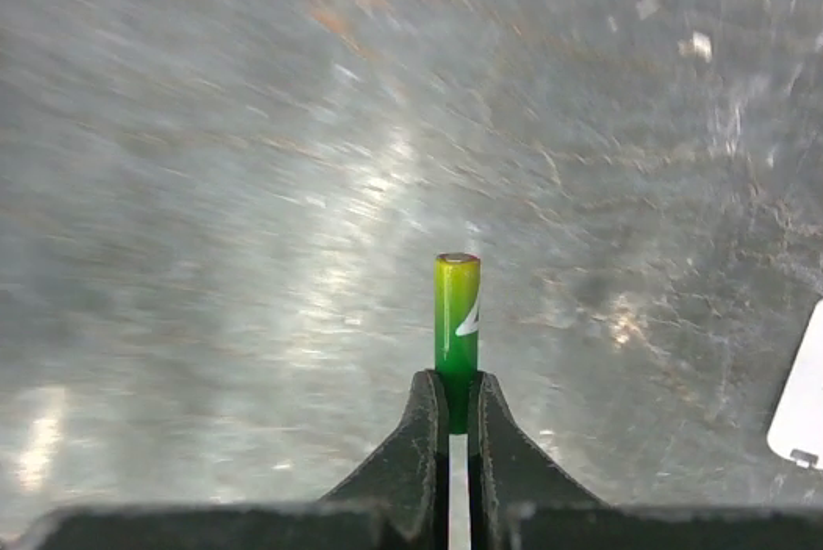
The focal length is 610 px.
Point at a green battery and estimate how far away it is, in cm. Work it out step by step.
Location: (459, 270)
Edges: (457, 253), (457, 433)
Size in pixels = 433 − 253 = 180 px
True size ≈ 4.3 cm
Distance from the camera = focal length × true size ÷ size in pixels = 610 × 4.3 ÷ 180 = 14.6 cm
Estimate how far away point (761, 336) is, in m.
0.224
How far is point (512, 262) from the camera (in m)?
0.235
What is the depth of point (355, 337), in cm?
25.1
